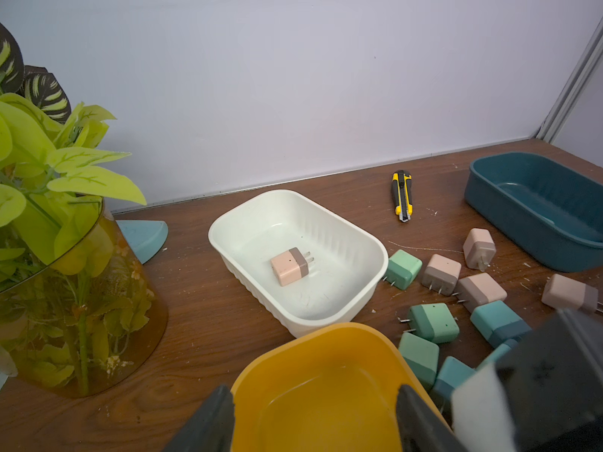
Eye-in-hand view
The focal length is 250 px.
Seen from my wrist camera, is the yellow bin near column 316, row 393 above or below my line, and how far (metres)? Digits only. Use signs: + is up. -0.165
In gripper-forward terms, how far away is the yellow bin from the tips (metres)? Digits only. 0.113
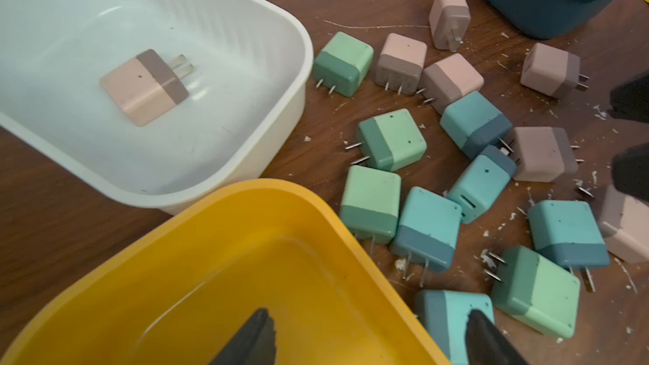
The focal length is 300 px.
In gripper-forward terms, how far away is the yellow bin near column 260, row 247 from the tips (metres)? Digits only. 0.095
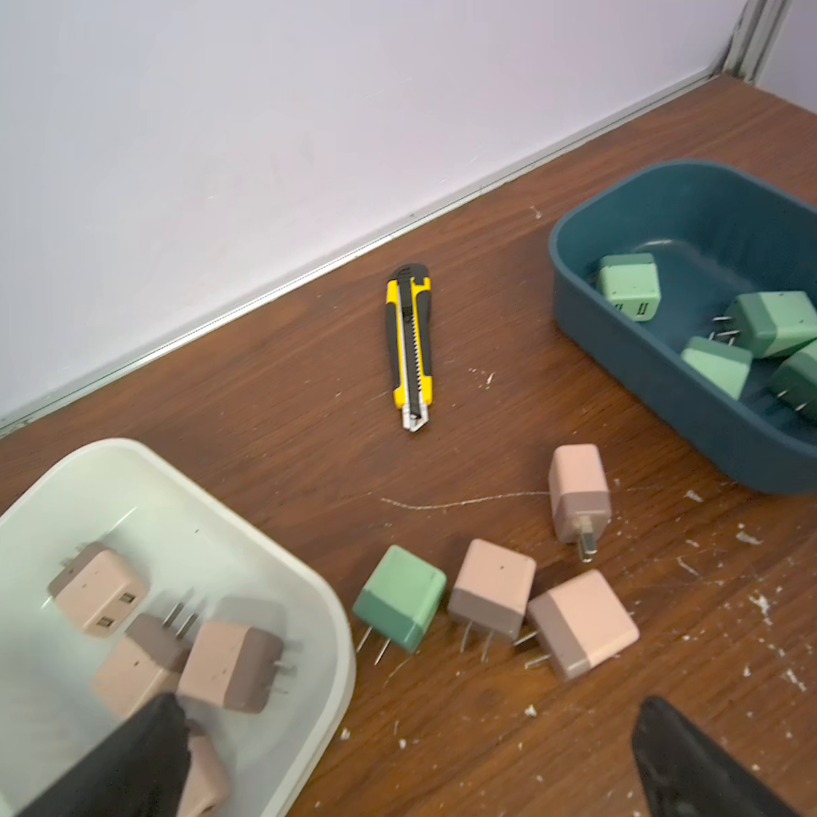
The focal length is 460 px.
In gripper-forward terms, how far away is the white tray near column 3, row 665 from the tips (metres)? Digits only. 0.140
